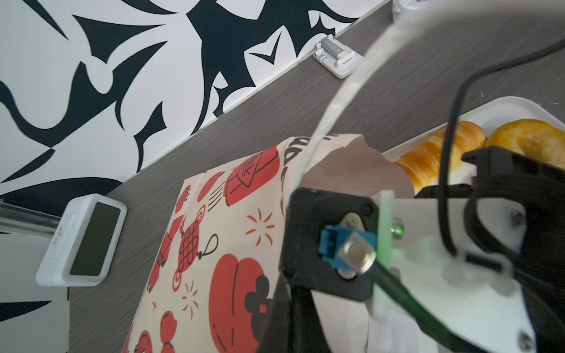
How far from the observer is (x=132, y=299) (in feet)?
1.19

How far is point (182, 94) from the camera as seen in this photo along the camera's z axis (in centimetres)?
44.6

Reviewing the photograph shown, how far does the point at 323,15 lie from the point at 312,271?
559mm

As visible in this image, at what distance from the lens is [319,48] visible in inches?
18.08

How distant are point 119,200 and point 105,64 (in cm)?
24.8

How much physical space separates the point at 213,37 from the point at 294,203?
43.3 cm

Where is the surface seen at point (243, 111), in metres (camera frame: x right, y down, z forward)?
(-0.086, -0.138, 0.471)

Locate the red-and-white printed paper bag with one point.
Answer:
[209,247]

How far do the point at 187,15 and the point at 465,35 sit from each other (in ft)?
1.72

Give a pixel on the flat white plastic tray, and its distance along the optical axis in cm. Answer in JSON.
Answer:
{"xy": [505, 104], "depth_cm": 31.0}

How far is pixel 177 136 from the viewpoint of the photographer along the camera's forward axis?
19.75 inches

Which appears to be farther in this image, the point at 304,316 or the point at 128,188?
the point at 128,188

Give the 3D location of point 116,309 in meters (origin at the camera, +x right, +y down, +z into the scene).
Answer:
(-0.268, 0.199, 0.362)

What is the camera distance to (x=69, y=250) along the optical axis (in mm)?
343

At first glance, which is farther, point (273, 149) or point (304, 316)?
point (273, 149)

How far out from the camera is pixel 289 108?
438mm

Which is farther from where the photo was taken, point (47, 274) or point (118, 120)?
point (118, 120)

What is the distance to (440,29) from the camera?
0.41 m

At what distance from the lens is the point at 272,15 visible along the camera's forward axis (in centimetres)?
42.6
